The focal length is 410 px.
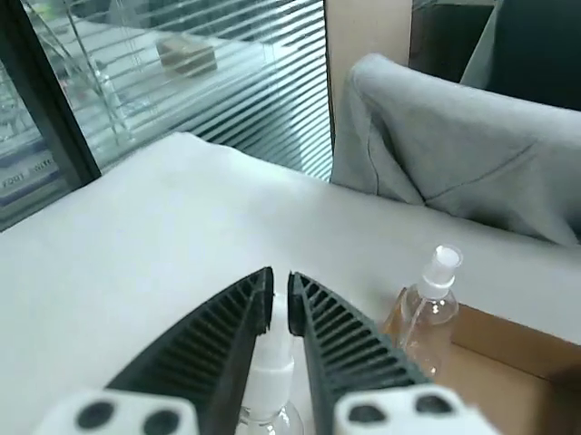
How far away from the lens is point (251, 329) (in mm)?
115

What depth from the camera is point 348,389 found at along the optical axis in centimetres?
8.3

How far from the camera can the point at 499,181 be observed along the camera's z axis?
419 mm

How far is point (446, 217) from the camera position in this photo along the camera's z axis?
20.22 inches

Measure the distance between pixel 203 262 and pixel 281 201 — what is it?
5.49 inches

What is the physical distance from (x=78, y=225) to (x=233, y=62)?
1.653ft

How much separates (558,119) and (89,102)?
0.64 metres

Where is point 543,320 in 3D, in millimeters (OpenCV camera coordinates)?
(236, 99, 398)

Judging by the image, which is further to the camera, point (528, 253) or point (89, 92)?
point (89, 92)

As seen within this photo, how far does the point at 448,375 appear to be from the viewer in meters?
0.36

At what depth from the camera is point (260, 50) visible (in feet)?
3.06

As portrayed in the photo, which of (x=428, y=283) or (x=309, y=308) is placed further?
(x=428, y=283)

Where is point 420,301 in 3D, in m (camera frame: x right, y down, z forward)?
(0.094, 0.065, 0.318)

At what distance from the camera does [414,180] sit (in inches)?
19.80

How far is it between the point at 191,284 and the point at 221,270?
0.118 ft

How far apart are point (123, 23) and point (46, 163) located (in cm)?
25.2

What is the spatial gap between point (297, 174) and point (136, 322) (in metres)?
0.30

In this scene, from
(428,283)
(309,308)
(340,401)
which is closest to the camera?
(340,401)

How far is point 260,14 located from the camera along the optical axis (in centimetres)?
89.1

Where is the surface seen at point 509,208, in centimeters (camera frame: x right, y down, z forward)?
(22.7, -1.0, 44.6)

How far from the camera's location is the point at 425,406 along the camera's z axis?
0.251 feet

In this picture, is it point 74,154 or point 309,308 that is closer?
point 309,308

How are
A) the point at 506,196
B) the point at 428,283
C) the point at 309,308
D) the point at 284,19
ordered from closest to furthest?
the point at 309,308
the point at 428,283
the point at 506,196
the point at 284,19
